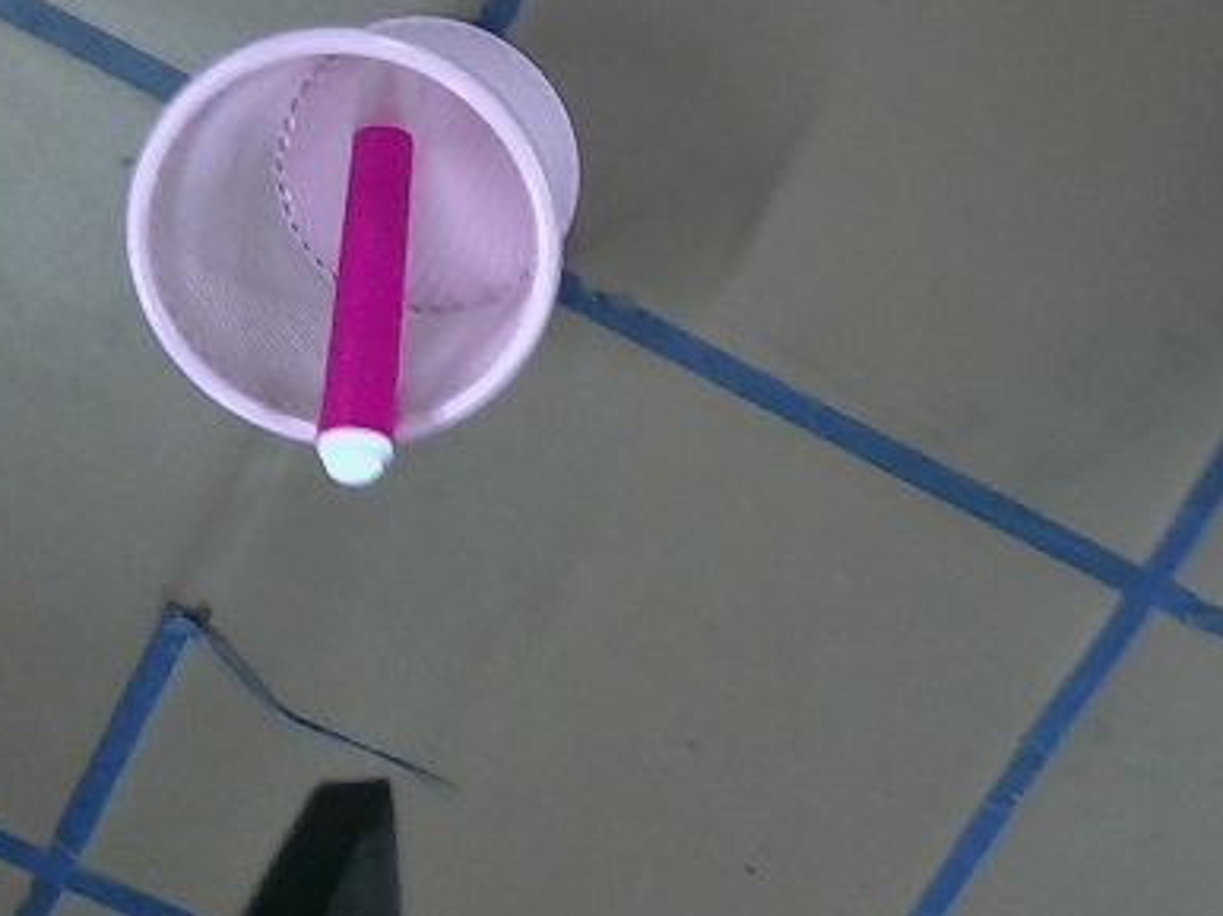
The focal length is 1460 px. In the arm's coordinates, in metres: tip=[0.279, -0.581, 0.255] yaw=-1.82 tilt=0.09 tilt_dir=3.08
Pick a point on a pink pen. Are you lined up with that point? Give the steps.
Pink pen: pixel (362, 356)
Where the gripper would land: (756, 320)
Gap right in the picture ≈ -0.086 m
Gap up in the picture ≈ 0.016 m (measured in the arm's xy plane; from this camera angle, the point appears below the landing spot)
Picture right, in the arm's axes = (cos(yaw), sin(yaw)) = (cos(-1.82), sin(-1.82)) = (-0.247, -0.969)
Picture up, in the arm's axes = (-sin(yaw), cos(yaw)) = (0.969, -0.247)
Move = gap right × picture right + gap up × picture up = -0.086 × (-0.247, -0.969) + 0.016 × (0.969, -0.247) = (0.037, 0.079) m
Target = tip + move = (0.279, -0.581) + (0.037, 0.079) = (0.316, -0.502) m
Length of the move = √(0.037² + 0.079²) = 0.087 m
Lined up (within 0.02 m)? 0.087 ≥ 0.02, so no
